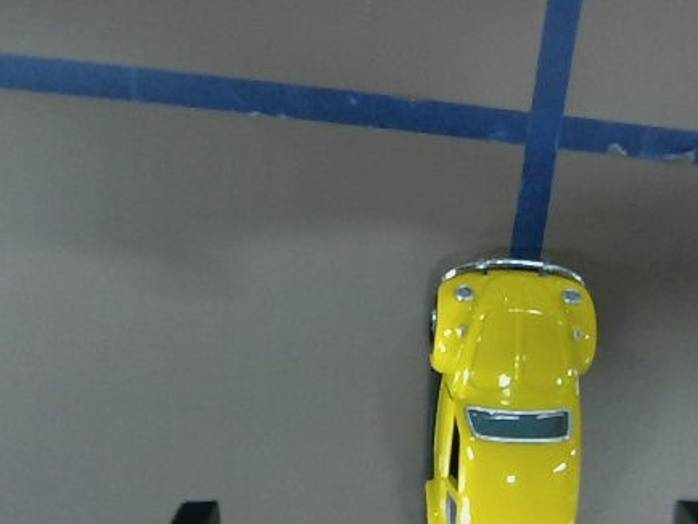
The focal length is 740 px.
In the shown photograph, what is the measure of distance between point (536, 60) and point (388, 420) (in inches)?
4.71

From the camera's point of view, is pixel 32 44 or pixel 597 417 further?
pixel 597 417

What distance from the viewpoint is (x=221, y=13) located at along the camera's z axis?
208 millimetres

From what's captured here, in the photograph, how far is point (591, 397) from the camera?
0.236m

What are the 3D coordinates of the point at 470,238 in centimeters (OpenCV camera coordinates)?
(3.7, -0.7, 22.3)

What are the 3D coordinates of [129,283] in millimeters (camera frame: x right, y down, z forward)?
(-66, 7, 229)

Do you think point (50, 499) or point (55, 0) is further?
point (50, 499)

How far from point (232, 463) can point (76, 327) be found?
6.5 centimetres

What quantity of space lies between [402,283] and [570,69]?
3.13 inches

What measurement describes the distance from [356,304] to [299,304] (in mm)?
17

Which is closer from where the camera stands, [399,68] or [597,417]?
[399,68]

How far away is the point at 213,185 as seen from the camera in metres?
0.220

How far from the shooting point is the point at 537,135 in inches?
8.47

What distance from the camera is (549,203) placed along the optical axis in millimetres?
220

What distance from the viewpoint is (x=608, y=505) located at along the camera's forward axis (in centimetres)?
24.5

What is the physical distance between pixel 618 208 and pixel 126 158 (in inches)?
5.76

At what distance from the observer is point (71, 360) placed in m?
0.235

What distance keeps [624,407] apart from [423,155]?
0.105 meters

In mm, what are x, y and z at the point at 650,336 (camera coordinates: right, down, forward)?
(95, 24, 230)

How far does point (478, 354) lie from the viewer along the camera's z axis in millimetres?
197

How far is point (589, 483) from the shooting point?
0.243m
